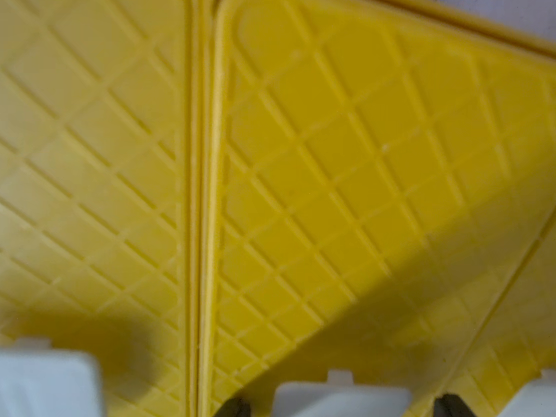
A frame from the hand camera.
Input: Which lies at the greater depth: the spot at [304, 247] or the spot at [529, 369]?
Output: Looks like the spot at [529, 369].
Input: More than 5 cm between the camera and the spot at [327, 399]? Answer yes or no.
Output: yes
Input: For the log: distance between the spot at [304, 247] and the spot at [327, 399] (centimetres)? Round it.
Output: My estimate is 4 cm.
Input: Quick sanity check: the spot at [409, 276] more than 3 cm out from the camera? Answer yes or no.
Output: yes
